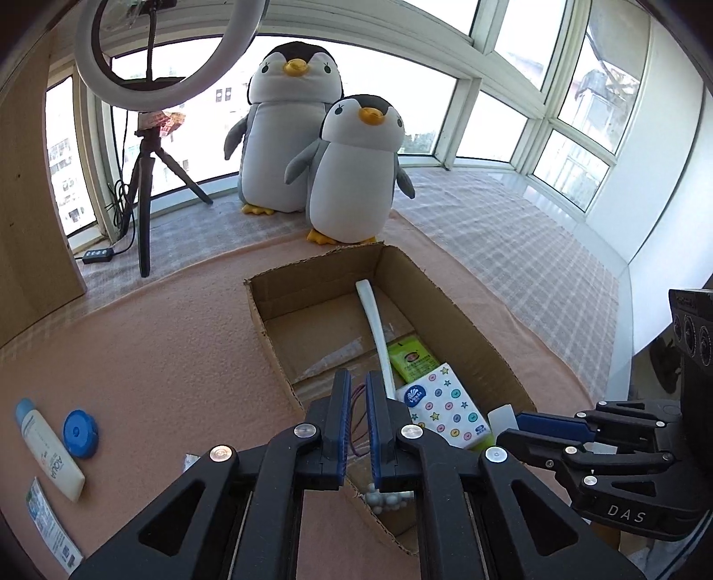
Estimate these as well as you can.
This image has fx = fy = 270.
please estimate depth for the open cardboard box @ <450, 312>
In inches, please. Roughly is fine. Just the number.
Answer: 10
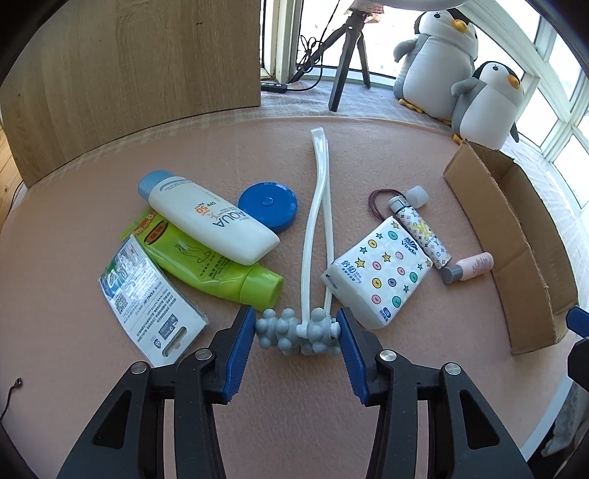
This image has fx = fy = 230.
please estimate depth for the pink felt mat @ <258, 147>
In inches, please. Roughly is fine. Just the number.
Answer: 9
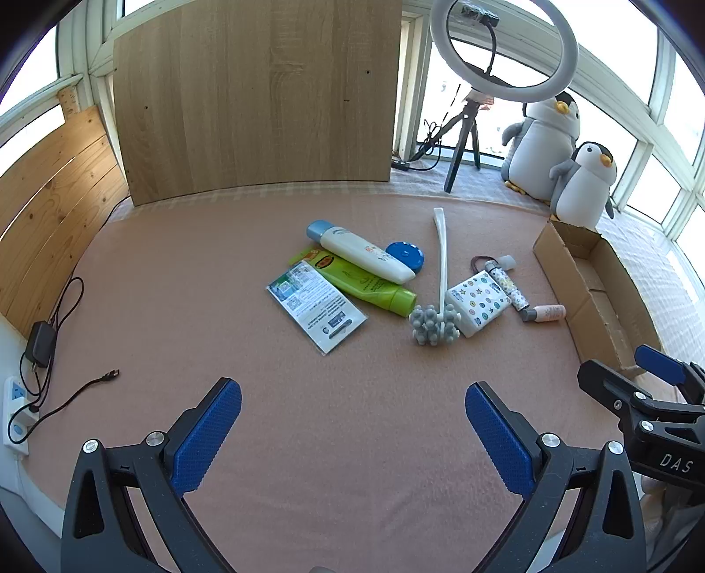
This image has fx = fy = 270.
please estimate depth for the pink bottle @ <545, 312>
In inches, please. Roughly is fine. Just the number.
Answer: 11
